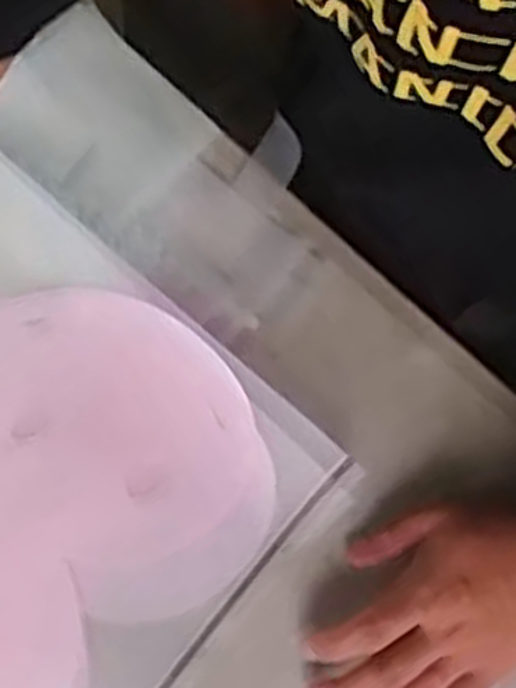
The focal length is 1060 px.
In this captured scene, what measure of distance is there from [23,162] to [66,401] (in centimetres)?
14.5

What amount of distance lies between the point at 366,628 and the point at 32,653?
7.38 inches

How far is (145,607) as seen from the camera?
0.61m

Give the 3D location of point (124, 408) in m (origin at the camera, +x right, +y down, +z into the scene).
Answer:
(-0.078, 0.037, 0.615)

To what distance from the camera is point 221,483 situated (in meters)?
0.61

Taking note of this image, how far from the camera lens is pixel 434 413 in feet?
2.04

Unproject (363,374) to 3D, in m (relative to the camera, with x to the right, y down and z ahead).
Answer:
(0.061, 0.018, 0.629)

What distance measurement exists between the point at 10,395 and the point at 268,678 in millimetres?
218

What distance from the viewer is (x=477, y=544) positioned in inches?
22.45

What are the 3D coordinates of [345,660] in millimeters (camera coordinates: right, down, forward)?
(46, 169, 581)

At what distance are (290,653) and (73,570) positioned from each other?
132mm

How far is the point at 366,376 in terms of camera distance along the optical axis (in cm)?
62.8

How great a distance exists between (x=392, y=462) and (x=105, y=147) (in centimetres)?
25.1

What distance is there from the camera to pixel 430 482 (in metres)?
0.61

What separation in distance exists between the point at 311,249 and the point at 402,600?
206mm

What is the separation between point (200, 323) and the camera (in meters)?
0.62

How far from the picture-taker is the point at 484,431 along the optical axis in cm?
62.0

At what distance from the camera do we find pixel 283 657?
0.61 meters
